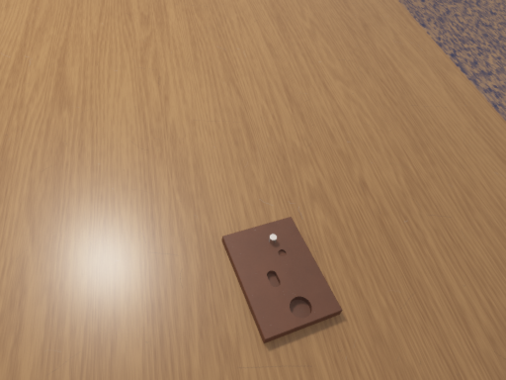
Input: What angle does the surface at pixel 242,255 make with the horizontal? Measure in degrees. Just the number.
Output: 0
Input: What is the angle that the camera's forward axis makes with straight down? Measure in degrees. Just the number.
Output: 40
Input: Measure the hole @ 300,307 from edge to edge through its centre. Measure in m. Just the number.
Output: 0.02
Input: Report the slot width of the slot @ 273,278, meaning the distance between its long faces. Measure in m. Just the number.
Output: 0.01
